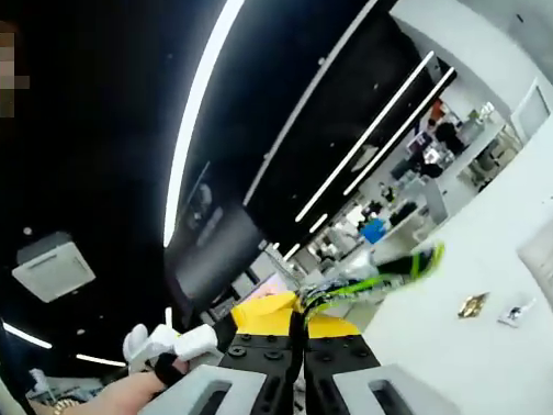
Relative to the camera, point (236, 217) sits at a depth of 0.7 m.
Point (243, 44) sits 1.8 m from the camera.
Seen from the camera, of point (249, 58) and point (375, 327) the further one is point (249, 58).
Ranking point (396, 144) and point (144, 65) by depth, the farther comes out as point (396, 144).
